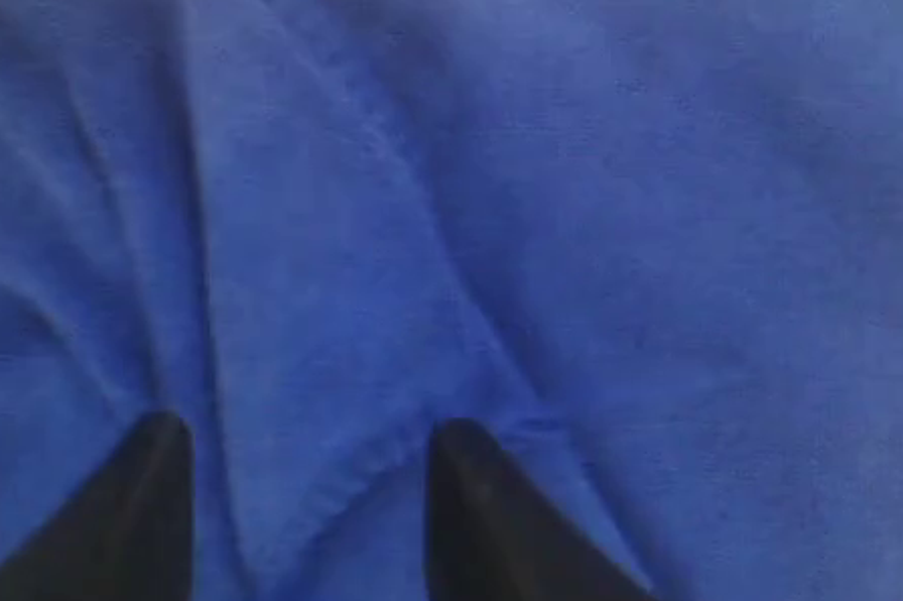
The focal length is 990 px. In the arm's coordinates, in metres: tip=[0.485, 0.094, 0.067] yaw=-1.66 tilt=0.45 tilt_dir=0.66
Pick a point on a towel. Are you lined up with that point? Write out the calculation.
Towel: at (629, 154)
Going straight down, the gripper lands at: (388, 415)
Error right in the picture ≈ 0.037 m
Error up in the picture ≈ 0.045 m
Picture right, in the arm's axes = (cos(yaw), sin(yaw)) = (cos(-1.66), sin(-1.66)) = (-0.089, -0.996)
Picture up, in the arm's axes = (-sin(yaw), cos(yaw)) = (0.996, -0.089)
Move = error right * picture right + error up * picture up = 0.037 * (-0.089, -0.996) + 0.045 * (0.996, -0.089) = (0.042, -0.041) m
Goal = tip + move = (0.485, 0.094) + (0.042, -0.041) = (0.527, 0.053) m
Length of the move = sqrt(0.042^2 + (-0.041)^2) = 0.059 m
Lined up (within 0.02 m)? 0.059 >= 0.02, so no
